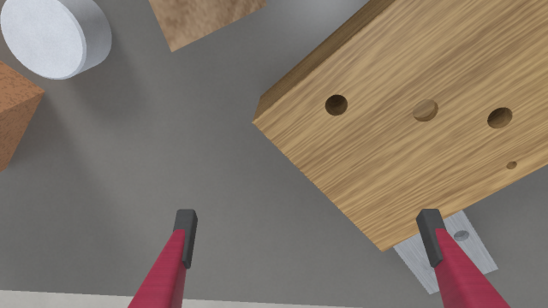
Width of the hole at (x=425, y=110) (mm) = 13
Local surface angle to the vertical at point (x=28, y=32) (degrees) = 90
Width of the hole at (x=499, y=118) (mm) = 12
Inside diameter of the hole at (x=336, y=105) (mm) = 12
